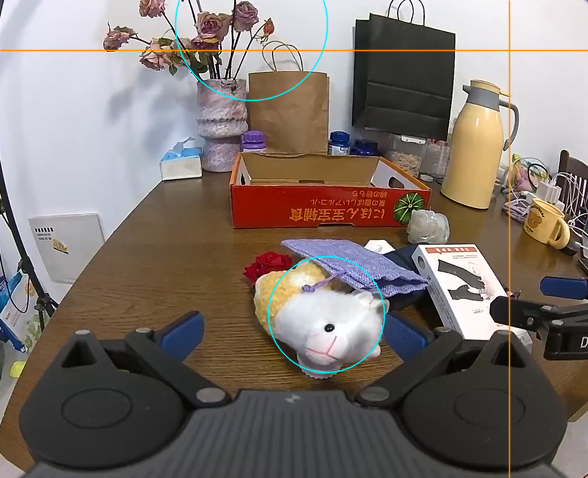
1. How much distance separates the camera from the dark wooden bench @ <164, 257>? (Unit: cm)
34.8 cm.
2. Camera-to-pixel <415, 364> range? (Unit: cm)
6.9 cm.
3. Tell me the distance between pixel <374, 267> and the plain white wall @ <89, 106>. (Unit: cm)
92.7 cm.
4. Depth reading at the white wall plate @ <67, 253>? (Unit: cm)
86.2 cm.
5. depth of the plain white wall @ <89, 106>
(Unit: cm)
63.3 cm.
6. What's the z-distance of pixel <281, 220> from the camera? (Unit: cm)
42.0 cm.
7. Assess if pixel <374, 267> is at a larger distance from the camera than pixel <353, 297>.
Yes.
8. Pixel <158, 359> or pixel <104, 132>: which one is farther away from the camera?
Pixel <104, 132>.
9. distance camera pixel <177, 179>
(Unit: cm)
63.0 cm.
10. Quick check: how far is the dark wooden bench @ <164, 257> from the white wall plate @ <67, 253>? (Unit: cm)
90.8 cm.
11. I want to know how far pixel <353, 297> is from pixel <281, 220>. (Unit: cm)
24.2 cm.
